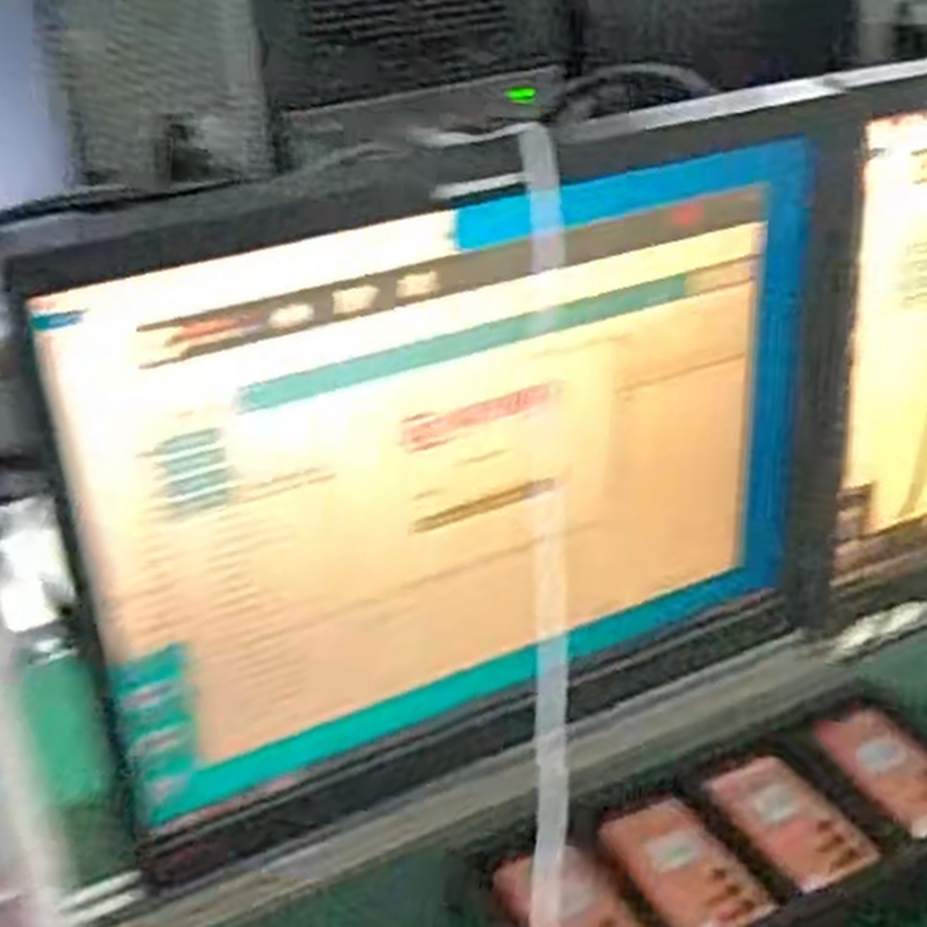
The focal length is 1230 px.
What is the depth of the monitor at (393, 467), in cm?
56.0
